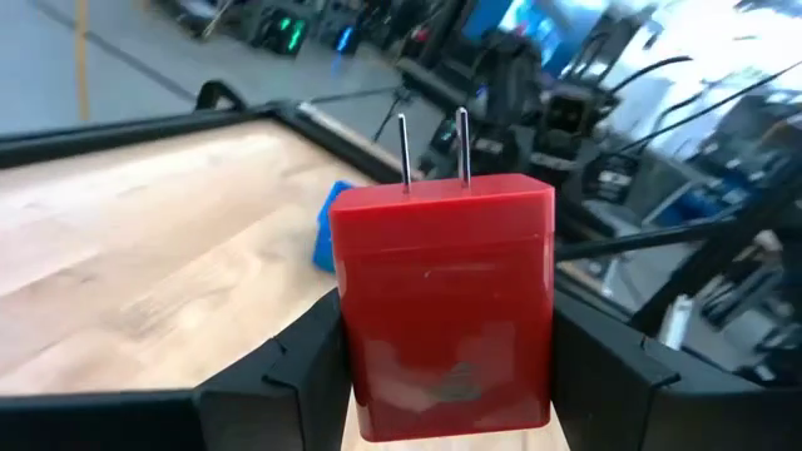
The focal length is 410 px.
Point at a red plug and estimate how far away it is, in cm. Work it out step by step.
Position in the image: (447, 307)
Endpoints: (339, 282), (551, 264)
Apparent span = √((551 - 339)² + (282 - 264)²) = 213 px
Actual span ≈ 4.5 cm
Depth = focal length × actual span / apparent span = 410 × 4.5 / 213 = 8.7 cm
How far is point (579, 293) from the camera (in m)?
0.675
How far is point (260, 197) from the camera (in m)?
0.471
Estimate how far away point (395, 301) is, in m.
0.085
